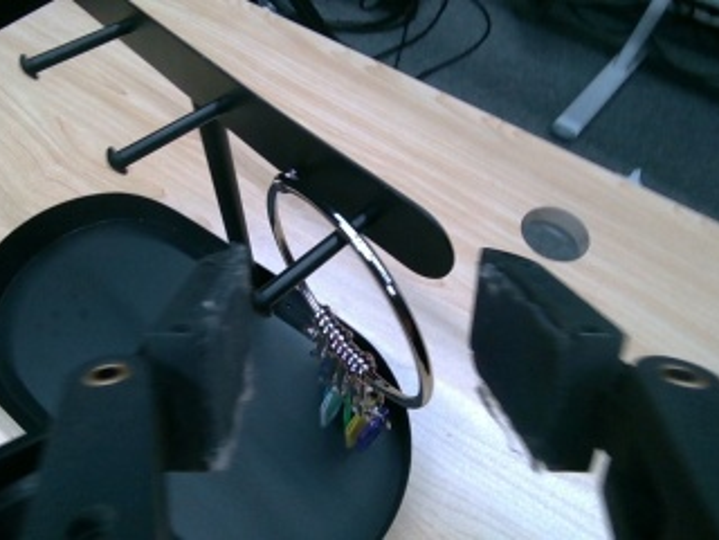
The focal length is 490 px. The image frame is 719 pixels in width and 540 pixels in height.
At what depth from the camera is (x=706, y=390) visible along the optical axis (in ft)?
0.218

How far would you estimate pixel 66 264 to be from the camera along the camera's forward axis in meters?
0.334

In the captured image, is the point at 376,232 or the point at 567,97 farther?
the point at 567,97

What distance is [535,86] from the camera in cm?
151.6

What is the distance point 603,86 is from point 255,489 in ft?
5.164

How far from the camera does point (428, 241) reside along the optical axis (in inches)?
4.92

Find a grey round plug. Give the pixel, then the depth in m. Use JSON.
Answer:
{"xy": [556, 232], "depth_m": 0.379}

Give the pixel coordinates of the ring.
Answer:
[394, 302]

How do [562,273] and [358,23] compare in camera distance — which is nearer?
[562,273]

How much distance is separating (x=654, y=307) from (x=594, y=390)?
321 mm

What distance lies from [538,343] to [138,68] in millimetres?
486

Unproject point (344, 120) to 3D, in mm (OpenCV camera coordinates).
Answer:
(-13, -132, 430)

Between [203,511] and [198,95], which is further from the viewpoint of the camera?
[203,511]

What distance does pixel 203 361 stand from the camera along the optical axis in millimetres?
71

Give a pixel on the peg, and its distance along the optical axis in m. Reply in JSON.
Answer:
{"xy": [302, 271], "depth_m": 0.106}

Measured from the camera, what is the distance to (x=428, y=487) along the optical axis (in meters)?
0.277

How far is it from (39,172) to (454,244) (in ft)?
1.105

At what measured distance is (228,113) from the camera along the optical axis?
16.0 centimetres

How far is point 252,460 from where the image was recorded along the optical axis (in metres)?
0.277

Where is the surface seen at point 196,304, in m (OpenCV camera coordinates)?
(-0.027, 0.006, 0.078)
